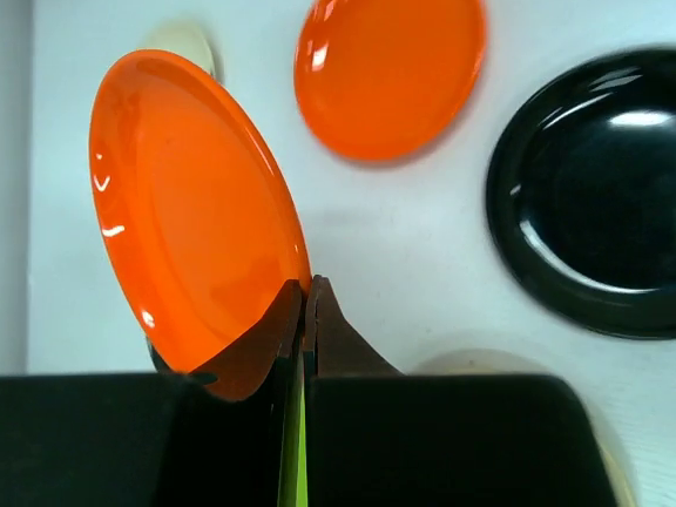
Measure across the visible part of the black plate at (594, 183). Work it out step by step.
Actual size ~ 14.6 cm
Edge pixels: (592, 61), (592, 329)
Size in the image = 329 - 61 = 268 px
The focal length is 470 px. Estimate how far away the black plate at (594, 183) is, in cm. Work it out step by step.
Distance = focal length * actual size / size in the image = 470 * 14.6 / 268 = 25.6 cm
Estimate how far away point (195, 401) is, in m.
0.036
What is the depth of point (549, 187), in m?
0.270
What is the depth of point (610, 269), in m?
0.251
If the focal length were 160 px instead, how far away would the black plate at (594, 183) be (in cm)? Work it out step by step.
Distance = focal length * actual size / size in the image = 160 * 14.6 / 268 = 8.7 cm
